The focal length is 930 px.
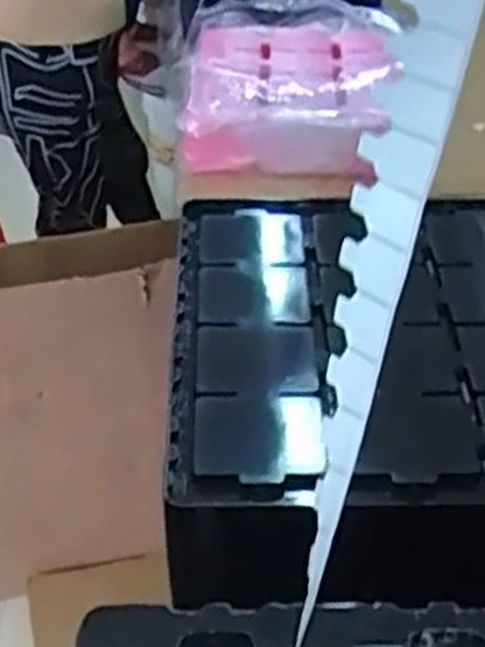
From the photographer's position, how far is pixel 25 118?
161.9 centimetres

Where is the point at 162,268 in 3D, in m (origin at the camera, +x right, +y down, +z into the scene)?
(-0.104, -0.071, 1.212)

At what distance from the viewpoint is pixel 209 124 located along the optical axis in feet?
3.889

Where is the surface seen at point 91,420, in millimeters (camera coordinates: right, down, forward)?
(-222, 142, 1360)

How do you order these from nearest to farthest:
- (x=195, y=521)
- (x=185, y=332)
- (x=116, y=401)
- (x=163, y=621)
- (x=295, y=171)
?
(x=163, y=621) < (x=195, y=521) < (x=185, y=332) < (x=295, y=171) < (x=116, y=401)

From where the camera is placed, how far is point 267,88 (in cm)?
127.2

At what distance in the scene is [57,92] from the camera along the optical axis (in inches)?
62.40

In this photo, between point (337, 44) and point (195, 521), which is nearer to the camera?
point (195, 521)

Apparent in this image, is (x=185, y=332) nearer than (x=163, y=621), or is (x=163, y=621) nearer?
(x=163, y=621)

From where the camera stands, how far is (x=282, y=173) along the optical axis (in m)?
1.215

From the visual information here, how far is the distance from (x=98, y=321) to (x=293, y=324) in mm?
521

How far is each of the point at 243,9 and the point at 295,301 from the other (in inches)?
31.77

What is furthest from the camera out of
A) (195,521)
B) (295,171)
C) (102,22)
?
(102,22)

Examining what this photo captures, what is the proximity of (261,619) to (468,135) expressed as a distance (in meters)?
1.055

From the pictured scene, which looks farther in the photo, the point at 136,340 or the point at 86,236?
the point at 86,236

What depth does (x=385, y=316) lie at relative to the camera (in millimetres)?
324

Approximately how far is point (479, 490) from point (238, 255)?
0.308 m

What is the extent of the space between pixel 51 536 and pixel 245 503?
3.183ft

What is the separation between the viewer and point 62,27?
1.520 m

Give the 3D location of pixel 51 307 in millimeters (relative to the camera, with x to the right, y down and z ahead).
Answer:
(-252, -21, 1227)

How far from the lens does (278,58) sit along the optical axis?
135.8 centimetres

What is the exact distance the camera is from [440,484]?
637mm

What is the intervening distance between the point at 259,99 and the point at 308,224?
1.278 feet
